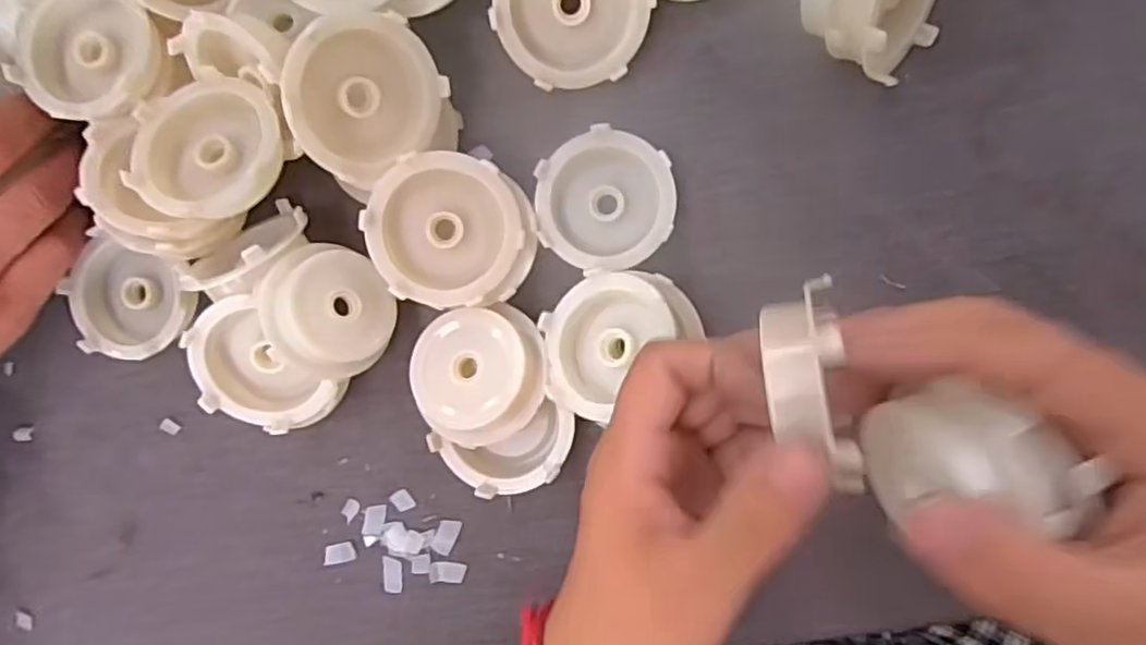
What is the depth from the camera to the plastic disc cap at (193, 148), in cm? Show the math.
Opposite edges: (131, 147), (284, 147)
Actual size across the view ≈ 5.7 cm
Size in pixels = 284 − 131 = 153 px
Focal length ≈ 700 px
Depth = focal length × actual size / size in pixels = 700 × 5.7 / 153 = 26.1 cm
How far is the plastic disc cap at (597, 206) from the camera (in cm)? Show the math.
Opposite edges: (605, 123), (605, 270)
Actual size across the view ≈ 5.8 cm
Size in pixels = 270 − 123 = 147 px
Depth = focal length × actual size / size in pixels = 700 × 5.8 / 147 = 27.6 cm
